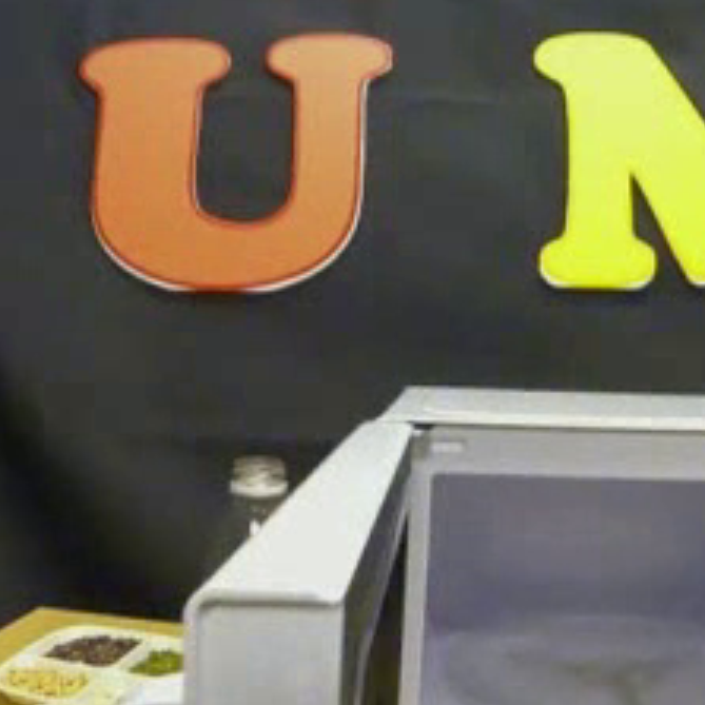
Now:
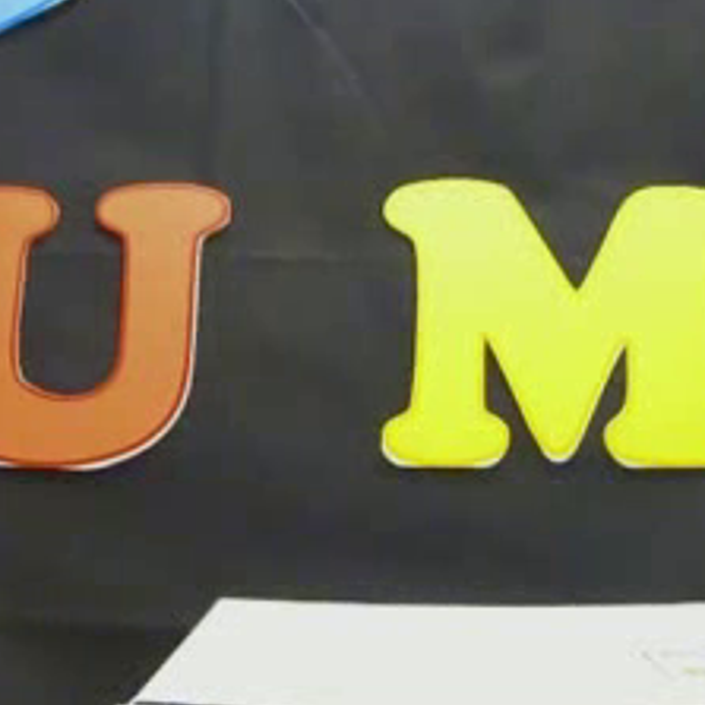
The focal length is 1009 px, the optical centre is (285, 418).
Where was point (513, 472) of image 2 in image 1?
[660, 295]
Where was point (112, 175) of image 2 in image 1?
[279, 28]
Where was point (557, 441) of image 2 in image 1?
[700, 266]
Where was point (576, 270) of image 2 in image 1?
out of view
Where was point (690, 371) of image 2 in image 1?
out of view
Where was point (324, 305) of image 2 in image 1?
[481, 141]
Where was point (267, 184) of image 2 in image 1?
[424, 36]
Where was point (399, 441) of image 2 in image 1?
[556, 263]
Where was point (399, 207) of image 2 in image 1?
[548, 56]
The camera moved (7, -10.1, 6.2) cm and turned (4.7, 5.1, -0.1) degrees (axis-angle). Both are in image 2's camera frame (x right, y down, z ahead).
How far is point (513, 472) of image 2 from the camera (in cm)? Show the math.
Same point in image 1: (660, 295)
Lens distortion: too large to triangulate
Depth by eye ≈ 83.7 cm
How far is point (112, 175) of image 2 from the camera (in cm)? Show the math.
Same point in image 1: (279, 28)
Lens distortion: too large to triangulate
Depth by eye ≈ 87.7 cm
